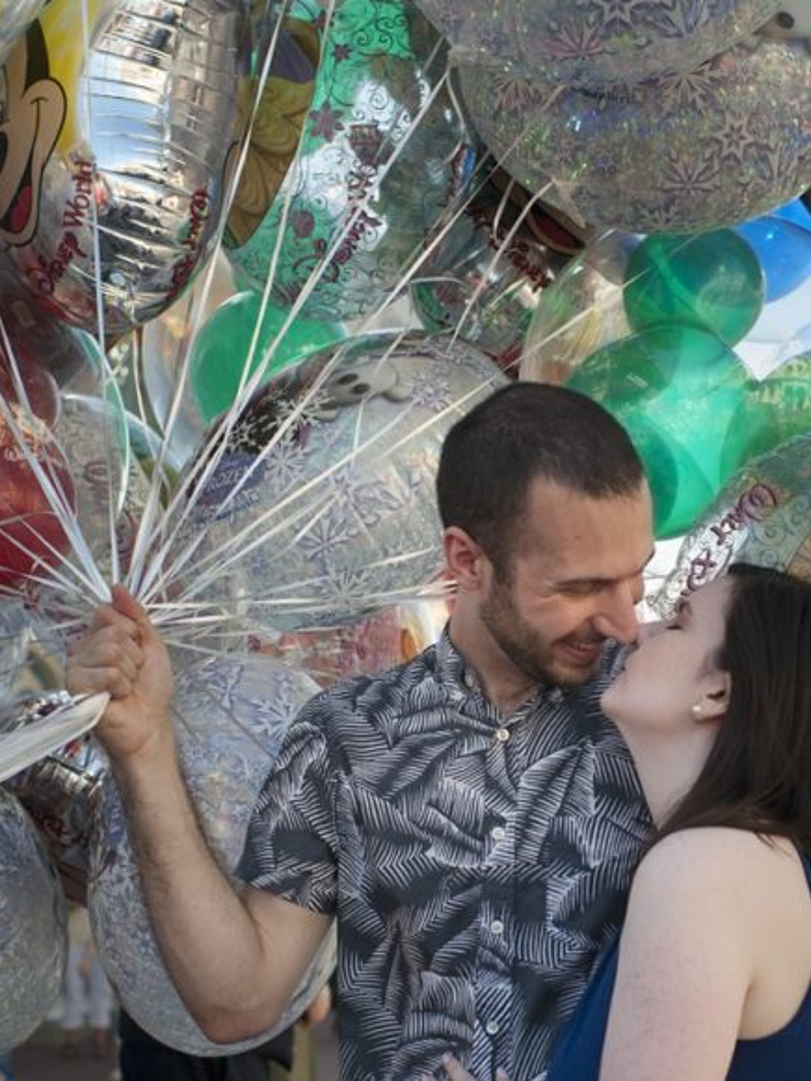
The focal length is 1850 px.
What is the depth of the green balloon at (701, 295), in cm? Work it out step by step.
Edges: (623, 287), (765, 287)
Real span ~ 28.3 cm
Apparent span = 765 - 623 = 142 px
Distance = focal length * real span / apparent span = 1850 * 28.3 / 142 = 368.7 cm
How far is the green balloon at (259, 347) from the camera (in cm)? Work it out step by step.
Edges: (199, 414), (340, 323)
Real span ~ 35.3 cm
Apparent span = sqrt((340 - 199)**2 + (414 - 323)**2) = 168 px
Distance = focal length * real span / apparent span = 1850 * 35.3 / 168 = 388.7 cm
